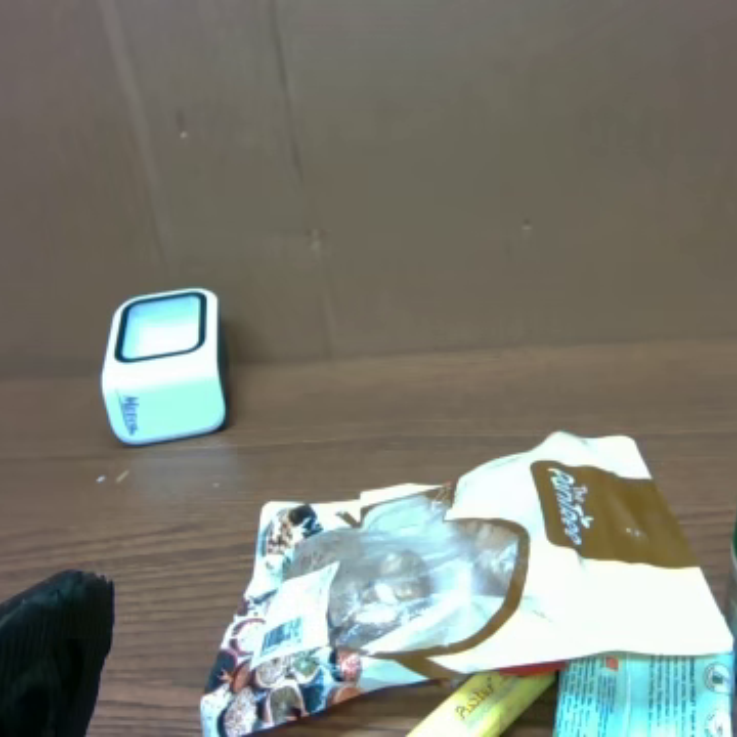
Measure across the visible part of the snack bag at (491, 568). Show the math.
True span ≈ 21.2 cm
Endpoints: (237, 612), (679, 536)
Span in pixels = sqrt((679 - 237)^2 + (612 - 536)^2) = 448 px
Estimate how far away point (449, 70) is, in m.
0.536
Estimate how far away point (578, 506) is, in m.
0.304
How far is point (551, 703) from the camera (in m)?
0.285
